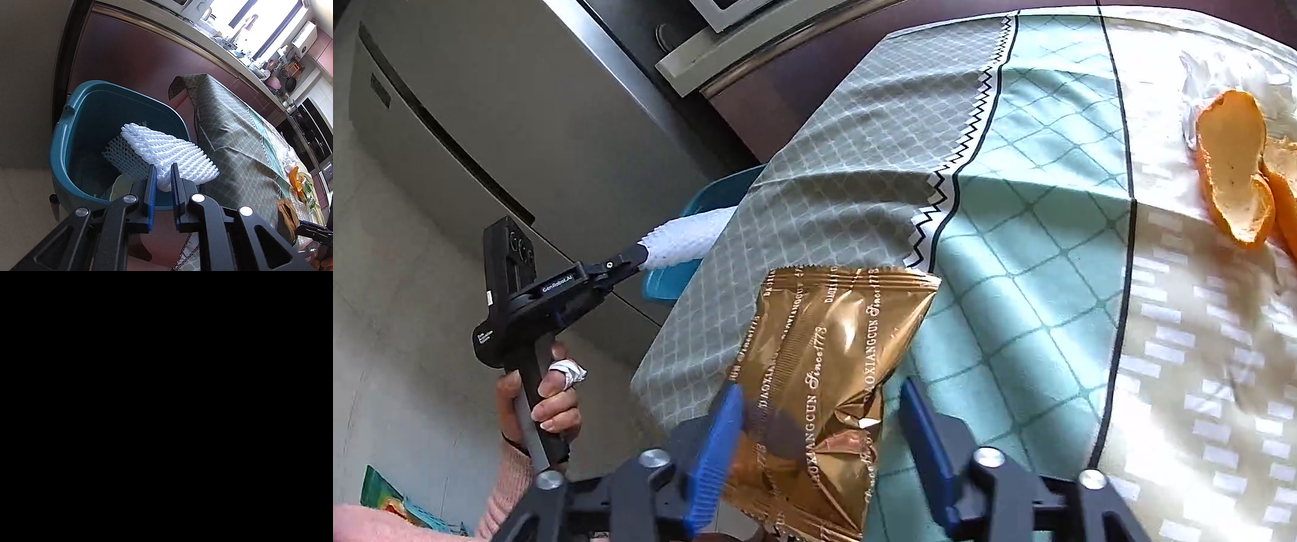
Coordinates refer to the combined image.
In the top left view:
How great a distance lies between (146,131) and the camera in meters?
0.165

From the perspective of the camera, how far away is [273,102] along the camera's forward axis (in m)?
1.186

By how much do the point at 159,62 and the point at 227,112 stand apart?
0.987ft

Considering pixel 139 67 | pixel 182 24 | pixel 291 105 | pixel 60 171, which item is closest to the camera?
pixel 60 171

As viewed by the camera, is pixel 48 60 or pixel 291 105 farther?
pixel 291 105

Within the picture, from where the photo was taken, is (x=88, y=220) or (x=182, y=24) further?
(x=182, y=24)

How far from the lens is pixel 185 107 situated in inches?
16.01

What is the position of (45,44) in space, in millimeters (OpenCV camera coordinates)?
(-265, -195, 216)

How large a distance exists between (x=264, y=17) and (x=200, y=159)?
190.1 centimetres

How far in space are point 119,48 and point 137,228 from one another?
0.453 m

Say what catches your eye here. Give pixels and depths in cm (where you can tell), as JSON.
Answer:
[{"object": "counter", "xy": [186, 28], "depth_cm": 39.9}, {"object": "foam net", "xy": [173, 158]}, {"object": "bin", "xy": [120, 117], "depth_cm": 25.7}]

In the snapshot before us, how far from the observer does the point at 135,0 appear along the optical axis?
27.9 cm

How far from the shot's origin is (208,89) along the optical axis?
1.138 feet

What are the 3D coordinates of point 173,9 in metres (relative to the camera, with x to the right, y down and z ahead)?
(0.032, -0.505, 0.478)

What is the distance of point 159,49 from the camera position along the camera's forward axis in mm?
434

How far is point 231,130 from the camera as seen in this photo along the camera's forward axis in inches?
10.12

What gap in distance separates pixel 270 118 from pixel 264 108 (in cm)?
50.2

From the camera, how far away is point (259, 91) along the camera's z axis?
0.897 m
